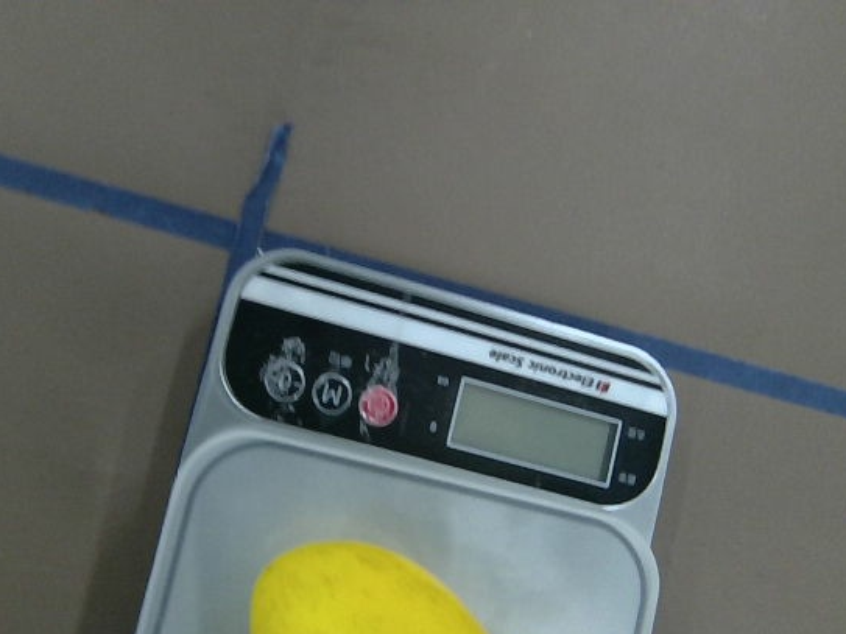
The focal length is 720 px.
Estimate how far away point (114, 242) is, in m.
0.232
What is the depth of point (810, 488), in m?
0.262
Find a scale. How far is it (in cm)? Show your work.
Pixel: (482, 440)
Opposite edges: (172, 489), (653, 611)
Apparent size = sqrt((653 - 172)^2 + (611 - 489)^2) = 496 px
Actual size: about 15.2 cm
Distance = focal length * actual size / apparent size = 720 * 15.2 / 496 = 22.1 cm
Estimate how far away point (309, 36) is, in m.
0.243
